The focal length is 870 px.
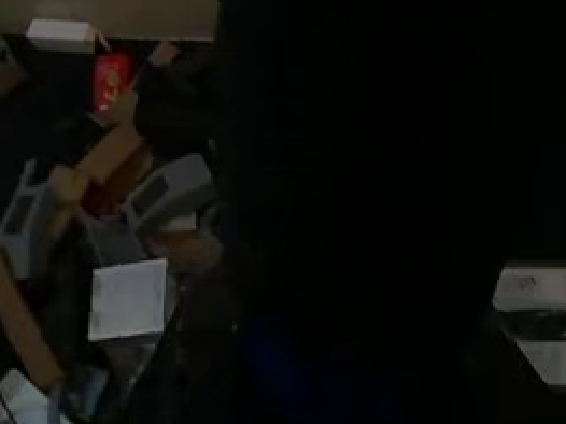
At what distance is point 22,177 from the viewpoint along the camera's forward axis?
2.469 ft

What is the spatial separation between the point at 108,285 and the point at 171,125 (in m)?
0.158

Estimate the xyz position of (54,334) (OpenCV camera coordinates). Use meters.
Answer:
(-0.182, 0.098, 0.685)

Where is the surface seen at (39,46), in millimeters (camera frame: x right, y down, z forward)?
(-242, -165, 844)

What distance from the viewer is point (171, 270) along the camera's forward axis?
672 millimetres

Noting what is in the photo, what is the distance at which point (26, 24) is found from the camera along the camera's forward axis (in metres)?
0.847

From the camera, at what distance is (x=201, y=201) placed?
0.726 m

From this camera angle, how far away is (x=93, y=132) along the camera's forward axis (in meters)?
0.789

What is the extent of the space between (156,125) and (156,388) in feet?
2.233

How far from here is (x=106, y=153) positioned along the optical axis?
0.757m

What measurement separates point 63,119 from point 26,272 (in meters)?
0.178

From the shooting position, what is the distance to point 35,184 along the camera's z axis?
75.3cm

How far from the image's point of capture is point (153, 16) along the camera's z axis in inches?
31.96

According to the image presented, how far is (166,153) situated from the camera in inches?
29.65

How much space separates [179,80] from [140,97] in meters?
0.038

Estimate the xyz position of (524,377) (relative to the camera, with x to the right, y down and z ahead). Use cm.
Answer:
(2.1, 1.5, 7.7)

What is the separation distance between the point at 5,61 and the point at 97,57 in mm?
92
